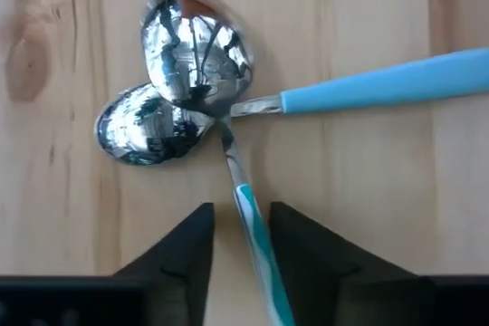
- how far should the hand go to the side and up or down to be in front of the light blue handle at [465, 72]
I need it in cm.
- 7.0 cm right, 5.1 cm up
